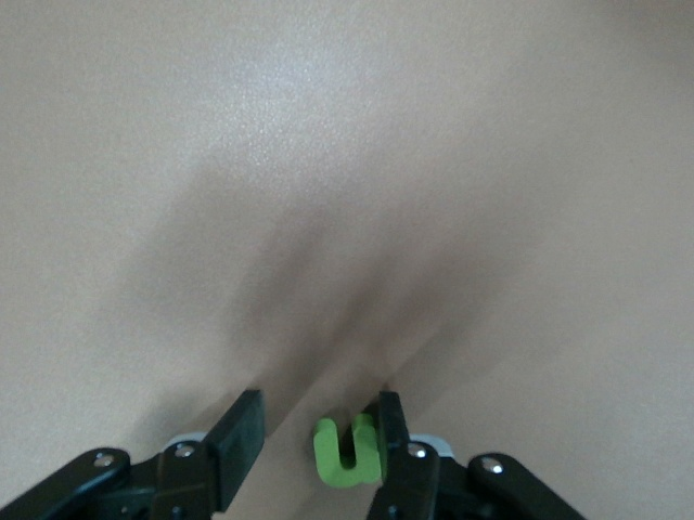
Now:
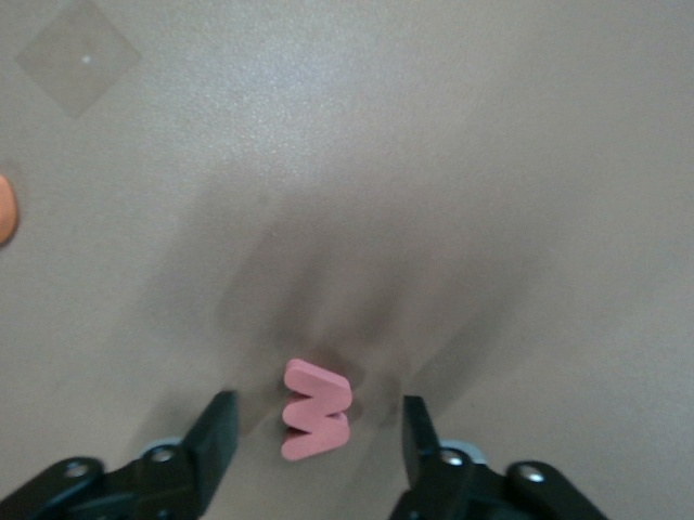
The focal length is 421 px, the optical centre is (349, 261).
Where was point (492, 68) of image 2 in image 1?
[554, 454]
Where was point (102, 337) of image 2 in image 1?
out of view
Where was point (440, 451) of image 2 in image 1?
on the gripper
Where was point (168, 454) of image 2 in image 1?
on the gripper
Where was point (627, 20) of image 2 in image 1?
[665, 419]
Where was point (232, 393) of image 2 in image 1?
moved
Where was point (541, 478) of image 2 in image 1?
on the gripper
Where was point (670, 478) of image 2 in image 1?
out of view
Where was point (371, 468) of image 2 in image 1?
out of view
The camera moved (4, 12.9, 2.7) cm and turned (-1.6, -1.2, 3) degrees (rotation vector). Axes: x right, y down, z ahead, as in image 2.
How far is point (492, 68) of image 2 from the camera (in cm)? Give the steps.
In image 1: (554, 454)
Lens distortion: small
Corrected for the turn = (554, 454) rotated by (1.6, 1.2, -3) degrees = (572, 431)
Disparity in y = 431 - 68 = 363 px
Pixels from centre = 431 - 261 = 170 px
Depth = (focal length * move down - pixels from centre * move ahead) / disparity = (421 * 12.9 - 170 * 2.7) / 363 = (5430.9 - 459) / 363 = 4971.9 / 363 = 13.7 cm
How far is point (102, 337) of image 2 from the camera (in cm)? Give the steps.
In image 1: out of view, so can't triangulate
Estimated depth: about 14.4 cm
